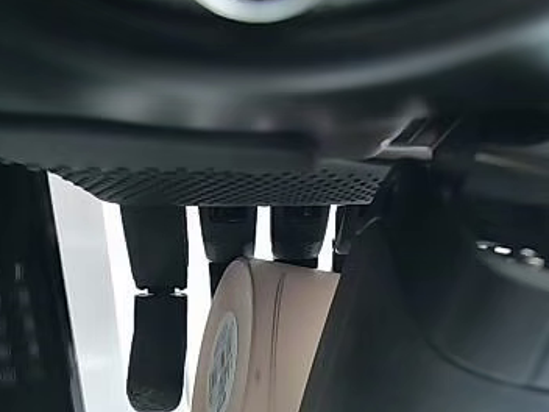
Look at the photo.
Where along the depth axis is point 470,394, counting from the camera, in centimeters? 6.1 centimeters.
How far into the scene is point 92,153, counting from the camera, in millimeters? Point 92,153 sits about 69 millimeters away.
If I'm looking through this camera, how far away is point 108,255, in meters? The depth is 0.416 meters.
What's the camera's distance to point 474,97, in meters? Approximately 0.058 meters.
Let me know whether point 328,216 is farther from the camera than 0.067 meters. Yes
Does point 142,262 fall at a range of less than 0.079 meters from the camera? No
